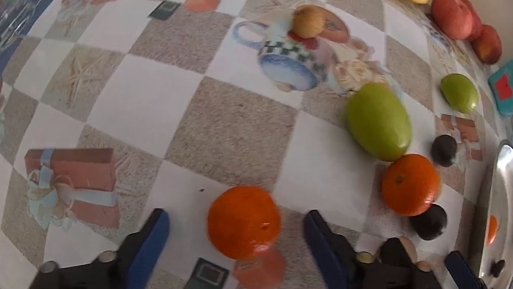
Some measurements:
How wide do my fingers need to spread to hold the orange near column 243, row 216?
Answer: 3 centimetres
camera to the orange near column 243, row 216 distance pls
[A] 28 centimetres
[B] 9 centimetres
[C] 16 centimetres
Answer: B
